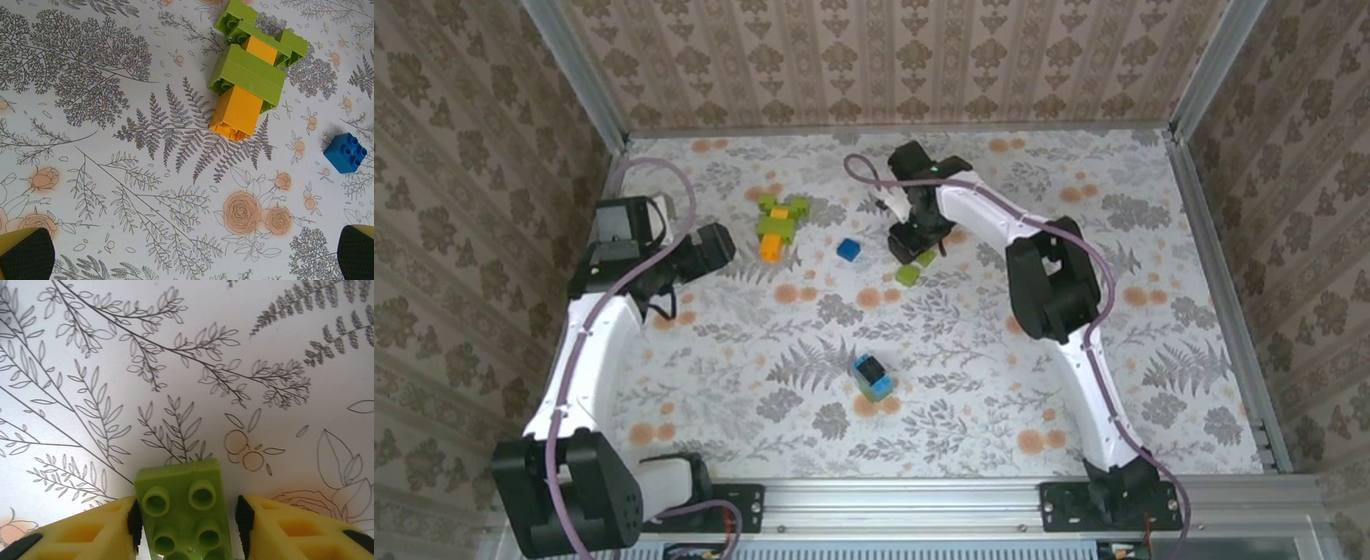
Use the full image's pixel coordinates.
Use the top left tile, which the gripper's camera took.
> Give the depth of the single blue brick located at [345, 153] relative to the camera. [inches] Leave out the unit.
12.1
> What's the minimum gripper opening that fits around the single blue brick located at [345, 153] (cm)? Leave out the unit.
3.6
